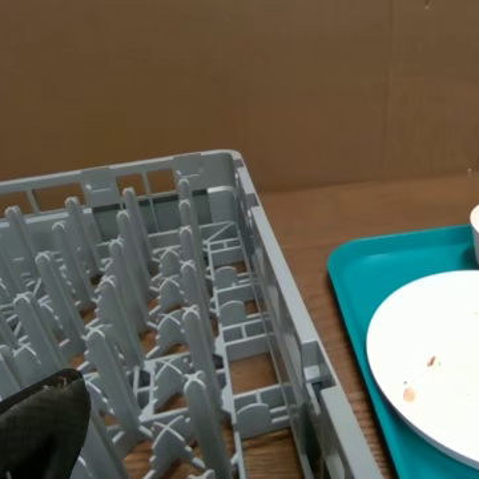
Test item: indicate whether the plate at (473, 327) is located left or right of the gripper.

right

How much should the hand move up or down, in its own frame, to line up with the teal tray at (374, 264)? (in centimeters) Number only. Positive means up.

-13.9

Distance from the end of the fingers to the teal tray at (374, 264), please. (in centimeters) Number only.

34.6

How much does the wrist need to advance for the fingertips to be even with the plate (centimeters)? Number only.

20.0

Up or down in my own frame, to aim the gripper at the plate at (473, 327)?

down

